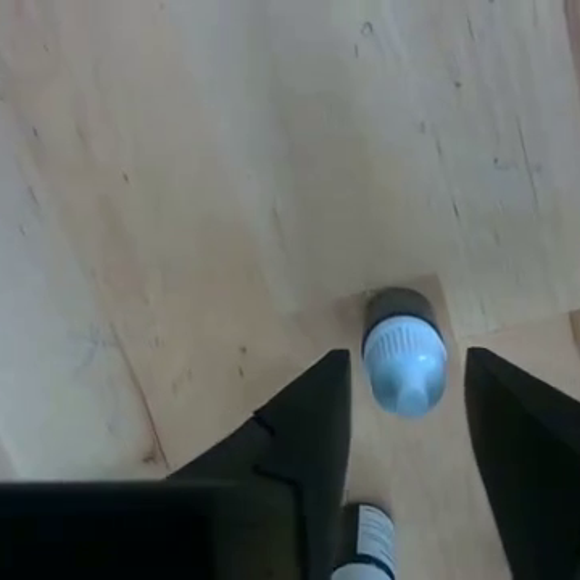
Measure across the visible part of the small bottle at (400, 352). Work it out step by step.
Physical span ~ 1.7 cm
Endpoints: (363, 352), (445, 352)
Span in the image = 445 - 363 = 82 px
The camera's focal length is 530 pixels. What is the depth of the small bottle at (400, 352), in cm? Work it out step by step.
Distance = focal length * physical span / span in the image = 530 * 1.7 / 82 = 11.0 cm
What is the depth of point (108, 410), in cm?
14.7
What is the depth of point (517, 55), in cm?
12.4
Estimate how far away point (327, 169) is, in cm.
13.1
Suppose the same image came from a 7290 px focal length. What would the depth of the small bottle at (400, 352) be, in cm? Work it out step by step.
Distance = focal length * physical span / span in the image = 7290 * 1.7 / 82 = 151.1 cm
